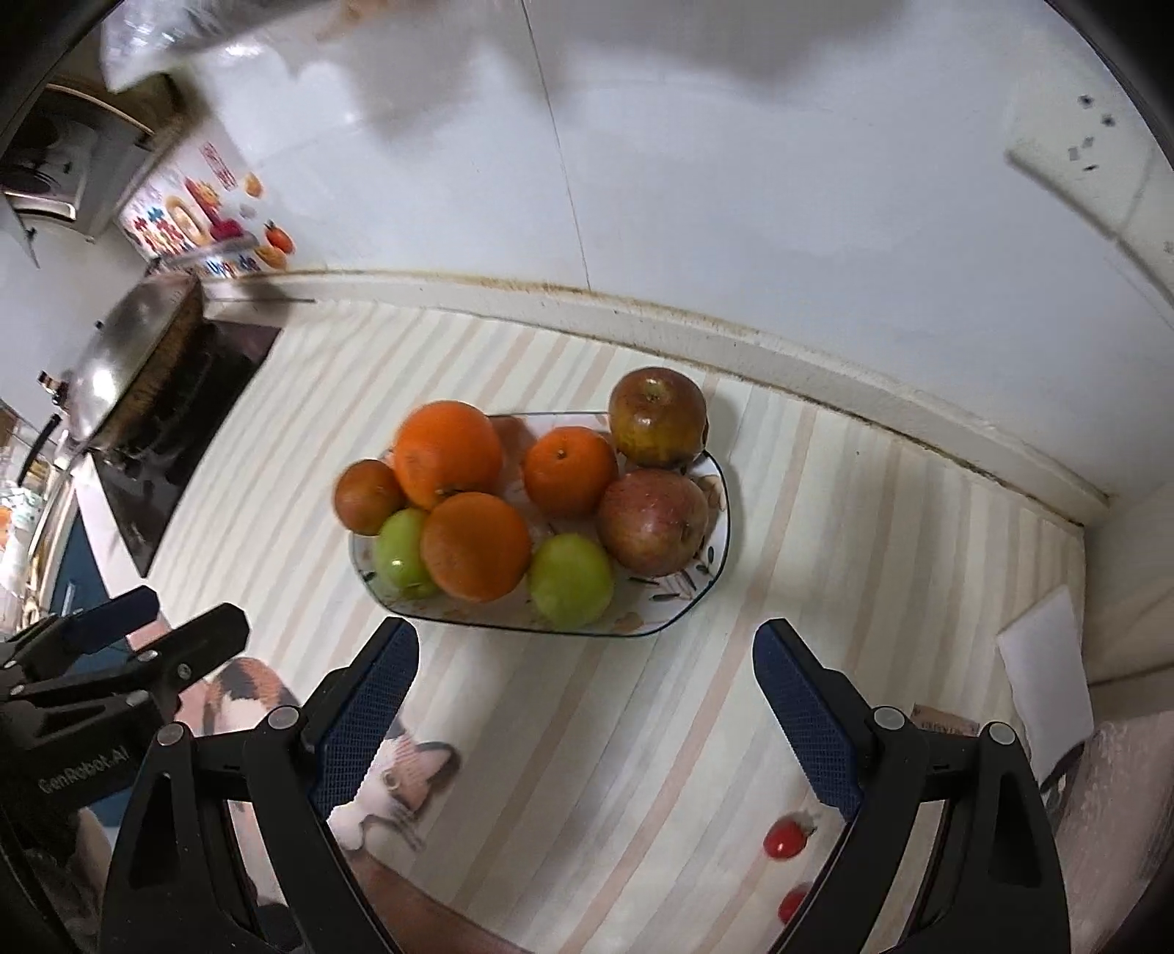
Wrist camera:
> Sweeping a ruler's edge top-to-bottom across the picture, which object does it meet first, the smooth red round fruit at 784,839 or the green apple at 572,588?
the green apple
> If the arm must stay on the far side of the smooth red round fruit at 784,839 from the green apple, which side of the smooth red round fruit at 784,839 should it be on, left or right?
right
> Suppose someone mistakenly exchanged the positions of the smooth red round fruit at 784,839 and the green apple. Would the green apple end up on the left or right of the smooth red round fruit at 784,839 from this camera's view?
right
